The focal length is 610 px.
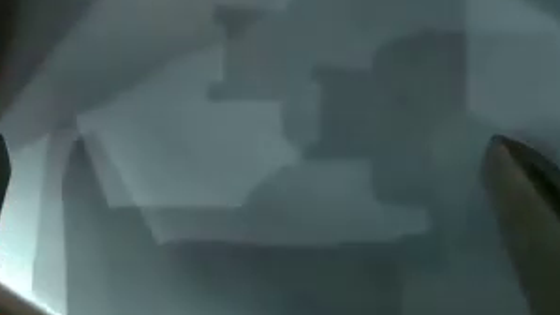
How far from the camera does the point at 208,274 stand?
0.501 feet

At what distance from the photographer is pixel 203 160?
0.157 m

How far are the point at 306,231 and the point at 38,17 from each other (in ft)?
0.293

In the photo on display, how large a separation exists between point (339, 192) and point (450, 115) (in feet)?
0.118

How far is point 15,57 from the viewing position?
154 millimetres

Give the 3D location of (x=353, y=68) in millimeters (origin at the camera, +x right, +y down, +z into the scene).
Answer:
(18, -23, 167)

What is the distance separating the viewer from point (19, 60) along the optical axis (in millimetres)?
154

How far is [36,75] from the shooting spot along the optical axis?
0.153 meters

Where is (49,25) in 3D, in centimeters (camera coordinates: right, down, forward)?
(-6.0, -3.5, 15.6)

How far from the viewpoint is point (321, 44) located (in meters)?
0.166

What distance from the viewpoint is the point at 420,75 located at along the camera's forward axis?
0.556 ft

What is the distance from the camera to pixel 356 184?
16.2 centimetres

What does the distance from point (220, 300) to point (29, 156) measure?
61 mm

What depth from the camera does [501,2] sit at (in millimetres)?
177

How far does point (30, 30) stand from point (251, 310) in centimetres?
9.2

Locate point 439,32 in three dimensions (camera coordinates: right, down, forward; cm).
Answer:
(4.1, -3.3, 17.2)

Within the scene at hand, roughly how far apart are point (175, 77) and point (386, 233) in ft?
0.221
